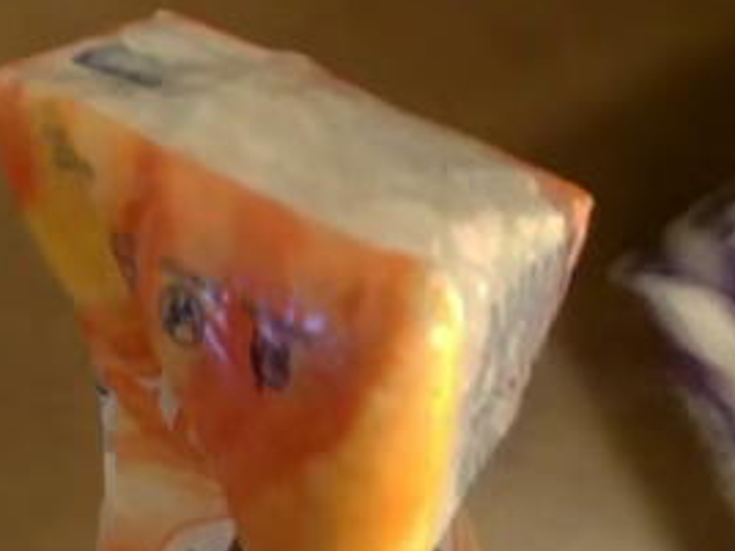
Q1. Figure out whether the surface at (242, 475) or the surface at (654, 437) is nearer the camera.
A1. the surface at (242, 475)

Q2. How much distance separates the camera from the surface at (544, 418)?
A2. approx. 23.0 cm

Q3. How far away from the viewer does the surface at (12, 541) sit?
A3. approx. 18.1 cm

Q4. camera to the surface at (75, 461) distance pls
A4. approx. 18.8 cm

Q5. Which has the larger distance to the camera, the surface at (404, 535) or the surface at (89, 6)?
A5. the surface at (89, 6)

